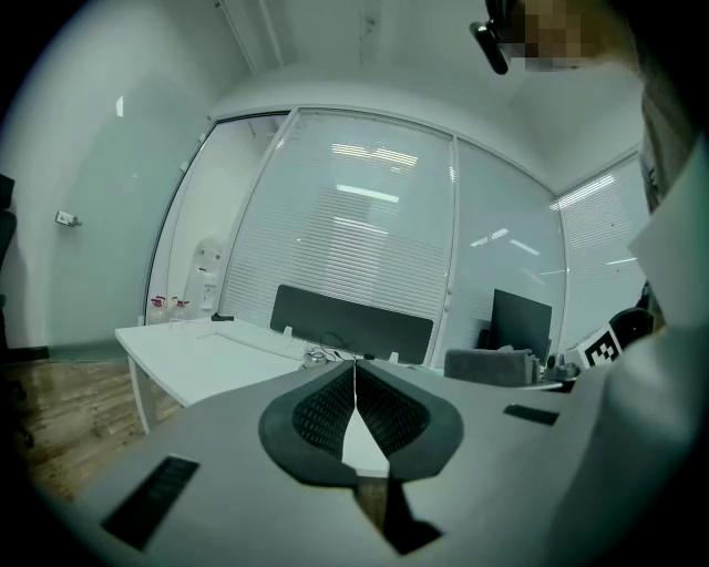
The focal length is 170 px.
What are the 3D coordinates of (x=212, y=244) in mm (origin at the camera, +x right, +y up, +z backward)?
(-1674, 446, -1608)

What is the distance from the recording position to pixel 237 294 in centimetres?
84.0

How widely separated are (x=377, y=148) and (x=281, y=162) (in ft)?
2.11

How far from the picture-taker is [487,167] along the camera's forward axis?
947 mm

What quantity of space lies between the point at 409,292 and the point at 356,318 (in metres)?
0.31

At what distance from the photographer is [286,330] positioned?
2.569 feet

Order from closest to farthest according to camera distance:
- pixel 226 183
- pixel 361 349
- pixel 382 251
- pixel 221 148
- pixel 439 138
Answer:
1. pixel 361 349
2. pixel 382 251
3. pixel 439 138
4. pixel 221 148
5. pixel 226 183

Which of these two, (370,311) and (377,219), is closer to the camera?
(370,311)

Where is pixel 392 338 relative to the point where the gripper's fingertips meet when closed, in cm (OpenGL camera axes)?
(18.5, -22.7, -67.9)

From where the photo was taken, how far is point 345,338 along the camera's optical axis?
78.9 cm

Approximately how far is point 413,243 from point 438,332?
508 mm

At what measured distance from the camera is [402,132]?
968 millimetres

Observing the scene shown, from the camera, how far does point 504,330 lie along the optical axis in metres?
0.67

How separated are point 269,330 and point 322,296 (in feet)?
1.08

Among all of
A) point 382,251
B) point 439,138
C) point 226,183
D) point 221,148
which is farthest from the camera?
point 226,183

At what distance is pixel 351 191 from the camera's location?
909 mm

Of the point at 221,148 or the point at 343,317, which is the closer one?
the point at 343,317

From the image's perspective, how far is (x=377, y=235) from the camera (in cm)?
88.5

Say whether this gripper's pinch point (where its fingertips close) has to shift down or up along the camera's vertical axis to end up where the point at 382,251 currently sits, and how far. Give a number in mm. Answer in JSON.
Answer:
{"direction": "up", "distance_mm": 213}

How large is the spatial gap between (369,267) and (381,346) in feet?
1.33

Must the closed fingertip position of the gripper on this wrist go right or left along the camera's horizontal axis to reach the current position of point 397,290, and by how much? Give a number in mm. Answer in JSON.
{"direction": "right", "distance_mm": 220}

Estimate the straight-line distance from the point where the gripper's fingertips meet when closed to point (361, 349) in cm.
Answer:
73.3

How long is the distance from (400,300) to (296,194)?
85.7cm

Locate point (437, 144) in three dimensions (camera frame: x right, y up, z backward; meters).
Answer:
(0.624, 1.030, -0.964)

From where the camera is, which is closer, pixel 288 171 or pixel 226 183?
pixel 288 171

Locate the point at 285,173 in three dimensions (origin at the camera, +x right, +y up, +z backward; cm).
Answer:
(-43.7, 69.6, -91.6)

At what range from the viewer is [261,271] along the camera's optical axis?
855 millimetres
